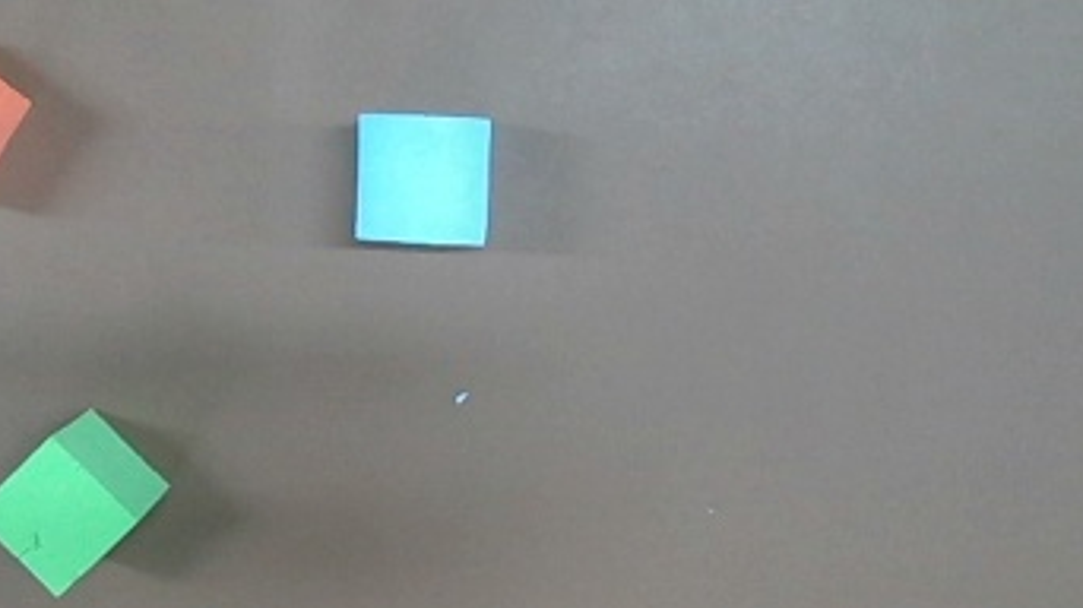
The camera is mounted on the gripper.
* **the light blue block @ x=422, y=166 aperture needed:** 6.0 centimeters
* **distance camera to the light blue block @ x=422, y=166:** 56.6 centimeters
